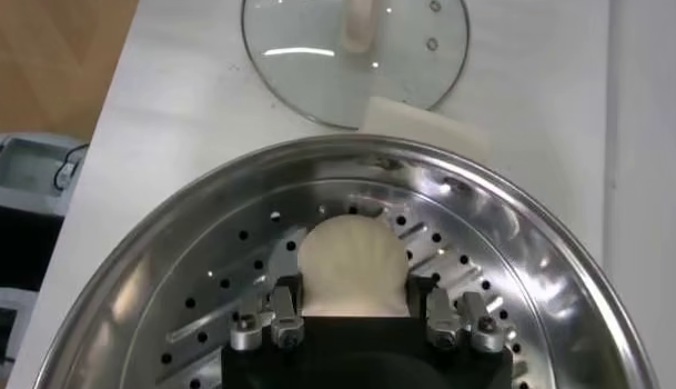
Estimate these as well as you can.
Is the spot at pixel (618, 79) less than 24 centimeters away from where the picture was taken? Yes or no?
No

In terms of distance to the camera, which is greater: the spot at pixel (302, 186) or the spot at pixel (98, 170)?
The spot at pixel (98, 170)

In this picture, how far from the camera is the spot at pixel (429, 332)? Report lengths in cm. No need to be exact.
15 centimeters

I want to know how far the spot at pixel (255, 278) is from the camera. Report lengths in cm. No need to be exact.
26 centimeters

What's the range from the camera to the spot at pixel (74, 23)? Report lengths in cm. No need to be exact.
122 centimeters

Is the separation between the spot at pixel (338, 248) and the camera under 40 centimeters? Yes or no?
Yes

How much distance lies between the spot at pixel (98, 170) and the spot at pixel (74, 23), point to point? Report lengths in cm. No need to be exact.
117 centimeters

